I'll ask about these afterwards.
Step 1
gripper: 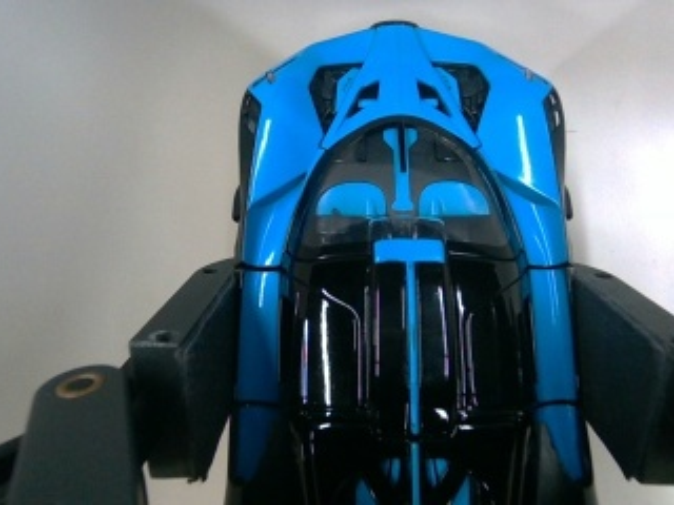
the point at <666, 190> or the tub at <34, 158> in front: point at <666, 190>
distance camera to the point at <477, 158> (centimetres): 7.7
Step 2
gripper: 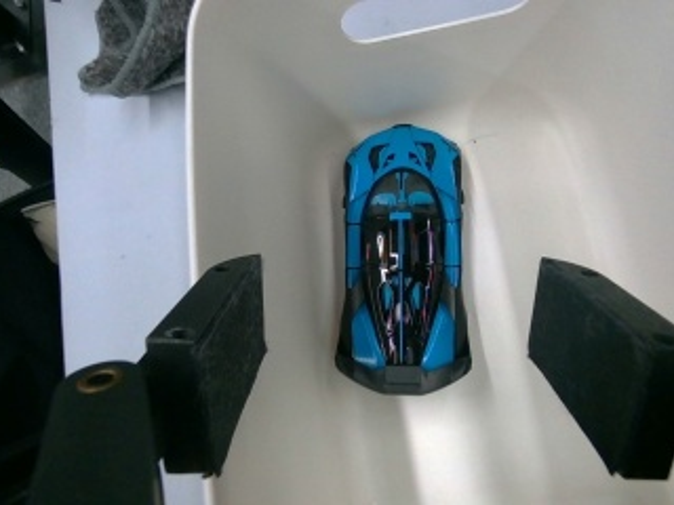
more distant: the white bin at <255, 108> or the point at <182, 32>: point at <182, 32>
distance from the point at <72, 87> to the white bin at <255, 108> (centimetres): 23.0
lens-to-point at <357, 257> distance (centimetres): 25.1
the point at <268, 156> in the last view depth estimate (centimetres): 21.2
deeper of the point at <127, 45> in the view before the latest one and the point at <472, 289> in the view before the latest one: point at <127, 45> in the view before the latest one
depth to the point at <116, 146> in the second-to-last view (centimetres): 20.6
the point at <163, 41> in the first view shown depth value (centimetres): 20.6
